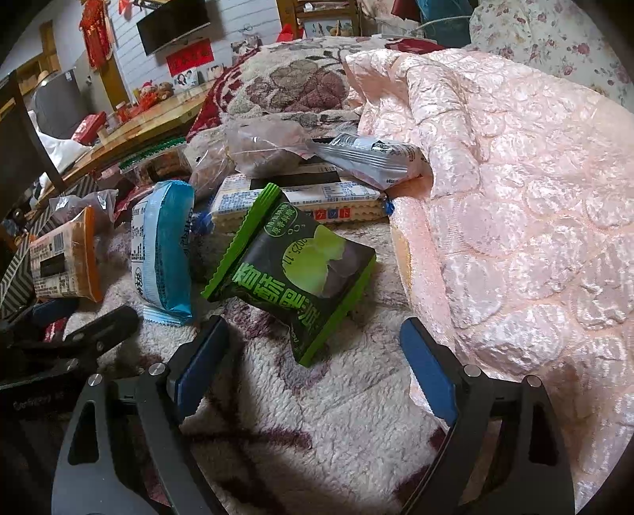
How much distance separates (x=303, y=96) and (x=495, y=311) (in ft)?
1.309

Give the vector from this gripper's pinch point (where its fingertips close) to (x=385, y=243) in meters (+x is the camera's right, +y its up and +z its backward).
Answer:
(0.040, 0.046, -0.008)

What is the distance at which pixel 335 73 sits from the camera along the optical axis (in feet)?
1.020

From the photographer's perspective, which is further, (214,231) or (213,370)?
(214,231)

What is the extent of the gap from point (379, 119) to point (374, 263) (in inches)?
6.30

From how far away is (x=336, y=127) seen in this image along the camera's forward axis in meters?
0.268

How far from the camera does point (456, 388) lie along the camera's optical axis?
0.060 meters

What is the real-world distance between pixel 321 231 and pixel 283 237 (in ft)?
0.054

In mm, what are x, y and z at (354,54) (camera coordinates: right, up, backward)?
(41, 211, -183)

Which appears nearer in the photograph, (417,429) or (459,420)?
(459,420)

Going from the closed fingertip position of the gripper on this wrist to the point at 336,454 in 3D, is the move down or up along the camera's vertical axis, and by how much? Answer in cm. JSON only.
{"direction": "down", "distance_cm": 4.1}

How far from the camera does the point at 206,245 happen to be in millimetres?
132

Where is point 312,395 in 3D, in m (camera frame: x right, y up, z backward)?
(-0.001, -0.057, -0.091)

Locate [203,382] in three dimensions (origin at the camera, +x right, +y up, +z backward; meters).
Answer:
(-0.042, -0.046, -0.077)

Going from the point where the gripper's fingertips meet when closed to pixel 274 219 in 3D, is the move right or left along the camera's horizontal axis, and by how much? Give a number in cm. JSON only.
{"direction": "left", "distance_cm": 1.8}

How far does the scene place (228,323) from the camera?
11.4 cm

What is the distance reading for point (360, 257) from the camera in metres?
0.108

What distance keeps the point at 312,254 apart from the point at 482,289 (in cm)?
7.2

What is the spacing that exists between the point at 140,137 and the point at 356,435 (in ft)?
2.322

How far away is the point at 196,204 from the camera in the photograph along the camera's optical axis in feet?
0.564

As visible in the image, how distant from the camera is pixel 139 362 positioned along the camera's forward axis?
0.098 m

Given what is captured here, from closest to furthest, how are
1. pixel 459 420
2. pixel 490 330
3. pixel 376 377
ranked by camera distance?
1. pixel 459 420
2. pixel 490 330
3. pixel 376 377

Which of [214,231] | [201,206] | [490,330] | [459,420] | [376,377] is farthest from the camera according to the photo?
[201,206]

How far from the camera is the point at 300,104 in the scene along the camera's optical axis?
1.127 feet

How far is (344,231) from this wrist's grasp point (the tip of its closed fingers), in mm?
59

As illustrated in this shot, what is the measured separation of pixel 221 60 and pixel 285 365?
221.7 centimetres

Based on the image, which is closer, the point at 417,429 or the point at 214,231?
the point at 417,429
